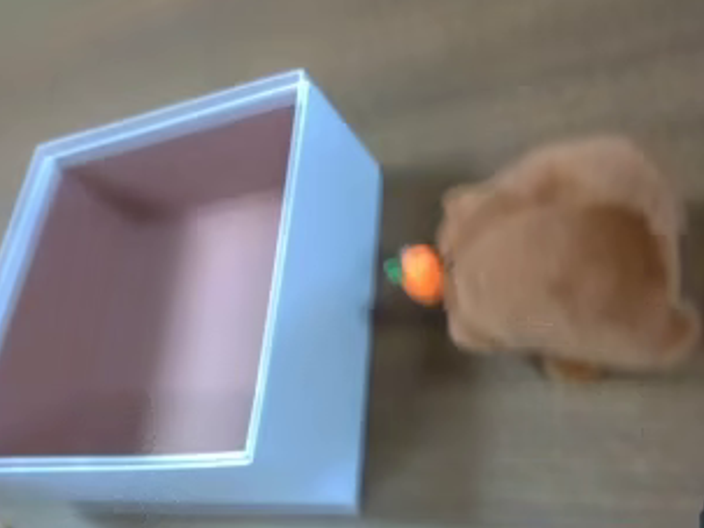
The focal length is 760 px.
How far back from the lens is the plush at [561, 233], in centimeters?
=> 27.4cm
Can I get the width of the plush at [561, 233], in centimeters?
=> 9.4cm
